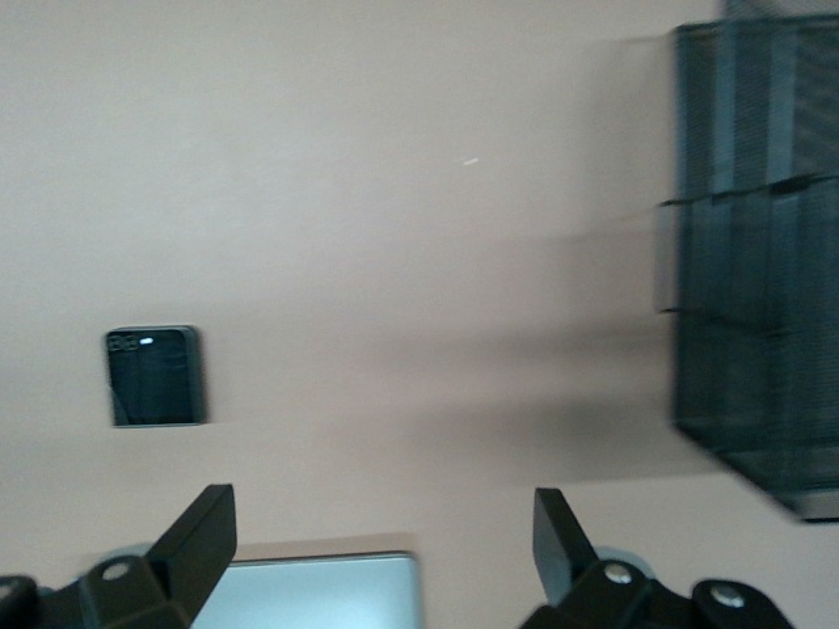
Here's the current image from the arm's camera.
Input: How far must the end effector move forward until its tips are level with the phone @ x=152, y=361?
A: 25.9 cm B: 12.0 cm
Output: A
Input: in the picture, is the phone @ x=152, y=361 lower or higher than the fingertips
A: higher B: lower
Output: A
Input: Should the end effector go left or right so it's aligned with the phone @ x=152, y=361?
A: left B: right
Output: A
